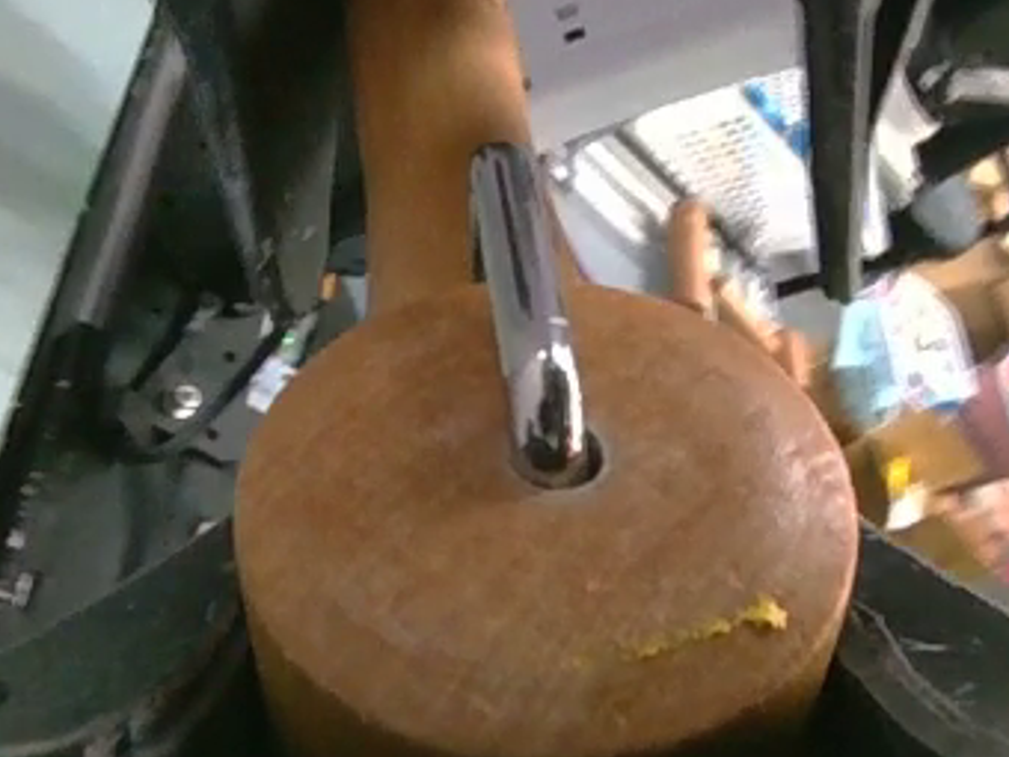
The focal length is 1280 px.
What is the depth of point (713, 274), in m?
0.993
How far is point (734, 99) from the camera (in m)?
0.985
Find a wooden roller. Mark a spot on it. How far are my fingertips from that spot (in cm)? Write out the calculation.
Where the fingertips would meet: at (543, 440), depth ≈ 14.9 cm
Wooden roller: at (541, 648), depth ≈ 7.5 cm
Forward = object depth − fingertip depth = 7.5 − 14.9 = -7.4 cm
Right of the fingertips ≈ 0.1 cm
Down from the fingertips ≈ 0.3 cm
Straight-line distance = √(forward² + right² + down²) = √((-7.4)² + 0.1² + 0.3²) = 7.4 cm
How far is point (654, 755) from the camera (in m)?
0.072
